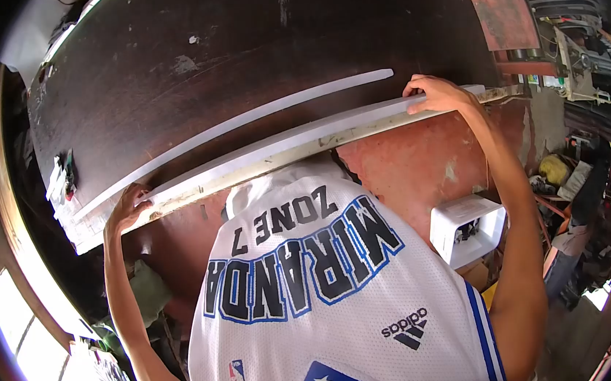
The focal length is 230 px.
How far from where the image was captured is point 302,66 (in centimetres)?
42.3

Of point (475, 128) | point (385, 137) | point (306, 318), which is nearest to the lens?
point (306, 318)

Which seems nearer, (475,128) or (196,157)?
(475,128)

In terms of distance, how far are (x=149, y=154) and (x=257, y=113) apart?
283mm

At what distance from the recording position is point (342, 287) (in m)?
0.218

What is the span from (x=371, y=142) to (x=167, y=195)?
1135mm

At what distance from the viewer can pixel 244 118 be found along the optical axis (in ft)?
1.461

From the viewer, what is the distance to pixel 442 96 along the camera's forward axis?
345mm

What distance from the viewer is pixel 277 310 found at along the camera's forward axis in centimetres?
21.8

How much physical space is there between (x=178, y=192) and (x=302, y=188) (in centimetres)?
31.8

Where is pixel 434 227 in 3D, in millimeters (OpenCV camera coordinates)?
(992, 294, 1511)

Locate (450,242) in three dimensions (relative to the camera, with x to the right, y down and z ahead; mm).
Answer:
(989, 365, 1280)

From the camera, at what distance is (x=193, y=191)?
48.6cm

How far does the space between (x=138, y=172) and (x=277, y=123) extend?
0.364m

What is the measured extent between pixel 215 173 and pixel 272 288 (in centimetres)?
27.8

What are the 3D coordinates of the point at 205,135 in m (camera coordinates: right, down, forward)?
(-0.219, -0.120, 0.446)

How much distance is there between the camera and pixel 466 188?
5.057 feet

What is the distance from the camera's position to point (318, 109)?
1.507 feet

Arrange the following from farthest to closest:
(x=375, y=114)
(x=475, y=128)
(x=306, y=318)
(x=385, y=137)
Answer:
(x=385, y=137) > (x=375, y=114) > (x=475, y=128) > (x=306, y=318)

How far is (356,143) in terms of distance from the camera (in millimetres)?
1324

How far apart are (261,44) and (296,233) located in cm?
38.3

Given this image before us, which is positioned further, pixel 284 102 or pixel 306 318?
pixel 284 102

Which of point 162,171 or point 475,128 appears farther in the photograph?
point 162,171
